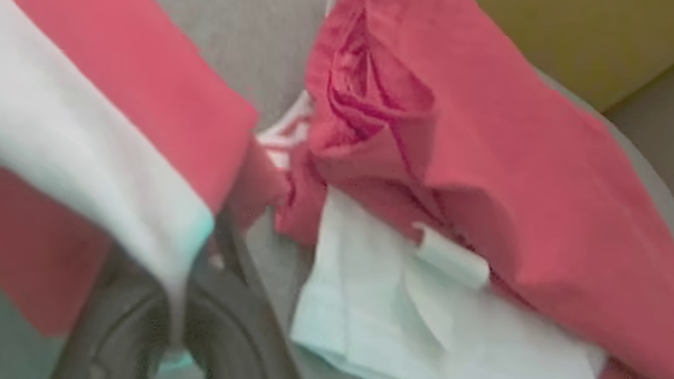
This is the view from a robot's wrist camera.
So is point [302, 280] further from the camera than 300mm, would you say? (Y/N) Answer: N
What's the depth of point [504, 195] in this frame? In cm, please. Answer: It's 22.0cm away.
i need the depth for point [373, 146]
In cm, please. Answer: That's 18.7cm.
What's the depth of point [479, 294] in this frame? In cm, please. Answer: I'd say 22.7cm.
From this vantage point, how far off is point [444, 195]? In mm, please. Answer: Approximately 208mm.
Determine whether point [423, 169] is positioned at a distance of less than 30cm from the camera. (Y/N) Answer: Y
